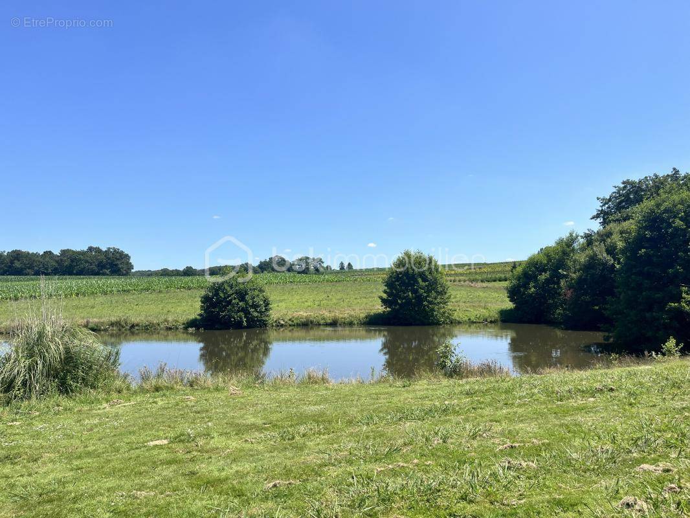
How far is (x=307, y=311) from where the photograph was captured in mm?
38094

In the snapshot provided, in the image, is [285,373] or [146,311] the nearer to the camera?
[285,373]

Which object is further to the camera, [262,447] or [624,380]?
[624,380]

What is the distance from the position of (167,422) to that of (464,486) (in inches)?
249

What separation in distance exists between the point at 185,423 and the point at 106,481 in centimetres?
293

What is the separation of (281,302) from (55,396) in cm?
3305

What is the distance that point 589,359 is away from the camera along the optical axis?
20172 mm

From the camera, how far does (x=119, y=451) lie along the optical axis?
6.61 metres

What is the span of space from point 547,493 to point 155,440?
19.8 feet

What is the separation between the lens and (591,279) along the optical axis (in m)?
28.7

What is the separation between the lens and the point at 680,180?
30266mm

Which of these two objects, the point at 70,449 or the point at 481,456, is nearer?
the point at 481,456

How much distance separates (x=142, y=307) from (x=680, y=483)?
42.7 metres

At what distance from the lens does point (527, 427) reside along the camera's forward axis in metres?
6.06

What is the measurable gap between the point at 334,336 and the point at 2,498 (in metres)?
26.2

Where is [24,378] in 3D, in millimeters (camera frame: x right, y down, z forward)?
(-8283, 3090, 10992)

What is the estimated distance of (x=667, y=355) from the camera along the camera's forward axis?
1372 centimetres

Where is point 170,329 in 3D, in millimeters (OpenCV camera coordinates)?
(-13988, 5631, 34062)

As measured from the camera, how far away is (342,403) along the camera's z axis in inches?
371

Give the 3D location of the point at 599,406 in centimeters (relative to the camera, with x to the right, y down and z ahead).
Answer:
(413, 239, 690)

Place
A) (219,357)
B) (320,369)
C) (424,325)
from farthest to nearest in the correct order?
(424,325), (219,357), (320,369)

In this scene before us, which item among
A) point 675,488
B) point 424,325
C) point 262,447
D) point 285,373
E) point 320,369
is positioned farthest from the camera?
point 424,325

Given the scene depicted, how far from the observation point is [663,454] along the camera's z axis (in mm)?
4547
